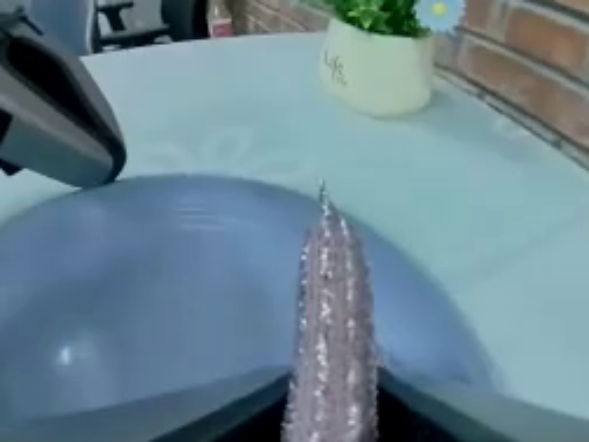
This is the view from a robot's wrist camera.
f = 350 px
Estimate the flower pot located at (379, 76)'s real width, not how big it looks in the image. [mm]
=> 70 millimeters
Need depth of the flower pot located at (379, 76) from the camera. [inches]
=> 12.2 inches
